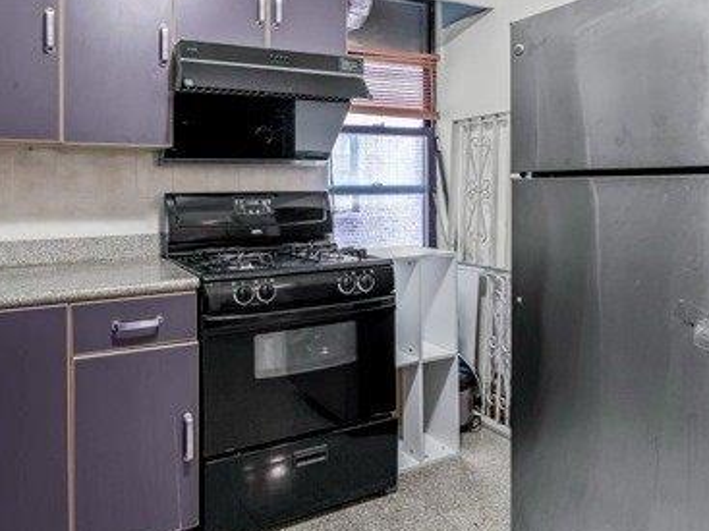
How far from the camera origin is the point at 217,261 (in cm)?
231

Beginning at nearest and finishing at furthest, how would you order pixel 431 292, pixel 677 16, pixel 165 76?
1. pixel 677 16
2. pixel 165 76
3. pixel 431 292

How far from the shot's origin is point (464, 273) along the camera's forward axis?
3330 mm

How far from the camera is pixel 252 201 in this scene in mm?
2631

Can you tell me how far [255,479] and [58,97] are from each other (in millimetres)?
1522

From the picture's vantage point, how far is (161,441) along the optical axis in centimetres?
200

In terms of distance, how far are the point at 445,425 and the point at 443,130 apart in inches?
63.5

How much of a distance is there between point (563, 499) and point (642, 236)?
82cm

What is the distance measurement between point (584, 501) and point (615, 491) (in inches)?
4.8

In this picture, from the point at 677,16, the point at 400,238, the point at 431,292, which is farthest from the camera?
the point at 400,238

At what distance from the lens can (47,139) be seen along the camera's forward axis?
2005 millimetres

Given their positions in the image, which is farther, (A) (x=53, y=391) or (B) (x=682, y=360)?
(A) (x=53, y=391)

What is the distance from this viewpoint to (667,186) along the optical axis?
4.85 feet

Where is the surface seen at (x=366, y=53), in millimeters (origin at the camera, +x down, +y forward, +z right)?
(-1150, 3094, 59)

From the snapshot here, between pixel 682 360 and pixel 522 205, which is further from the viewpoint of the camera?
pixel 522 205

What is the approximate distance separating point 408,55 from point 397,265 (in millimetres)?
1300

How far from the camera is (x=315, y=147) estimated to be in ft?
8.93

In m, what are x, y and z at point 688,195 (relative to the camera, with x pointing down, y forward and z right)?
(-0.17, 1.44, 0.79)

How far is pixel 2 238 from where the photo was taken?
7.33 ft

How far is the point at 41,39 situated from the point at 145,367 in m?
1.19

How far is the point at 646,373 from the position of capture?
1587 millimetres

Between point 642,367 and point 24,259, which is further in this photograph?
point 24,259

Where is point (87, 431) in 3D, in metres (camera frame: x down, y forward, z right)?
(0.51, 1.88, -0.84)
